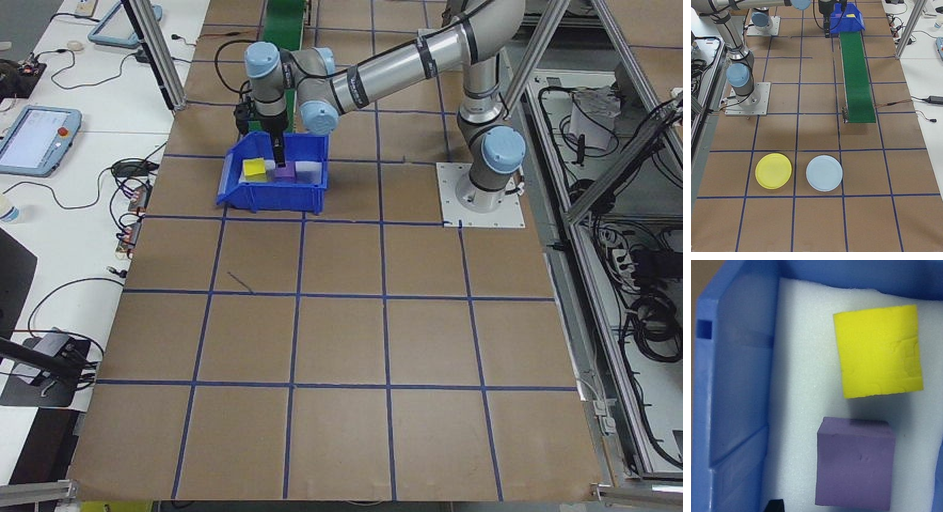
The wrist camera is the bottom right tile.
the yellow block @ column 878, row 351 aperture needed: 5.7 cm
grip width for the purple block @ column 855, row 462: 5.7 cm
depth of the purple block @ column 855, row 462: 21.2 cm
